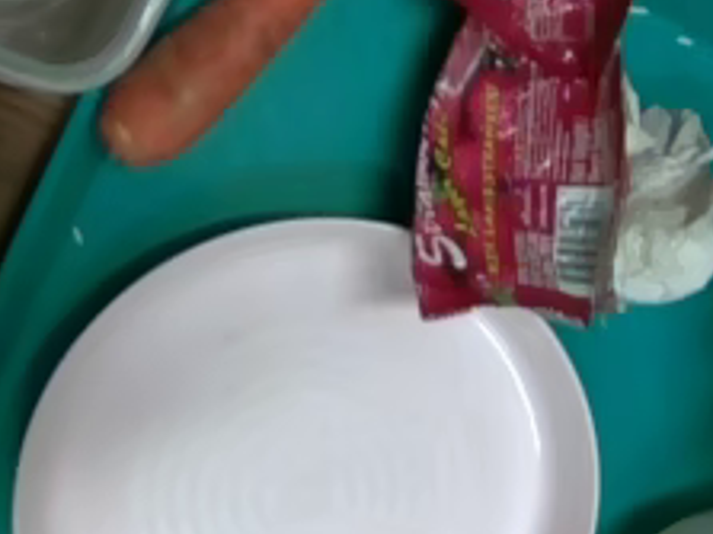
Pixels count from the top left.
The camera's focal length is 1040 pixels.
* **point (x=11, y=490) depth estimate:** 32.2 centimetres.
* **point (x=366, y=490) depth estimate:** 34.6 centimetres.
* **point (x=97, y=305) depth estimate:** 31.9 centimetres.
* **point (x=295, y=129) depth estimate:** 32.8 centimetres.
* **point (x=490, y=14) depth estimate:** 31.0 centimetres.
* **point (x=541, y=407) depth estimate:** 34.8 centimetres.
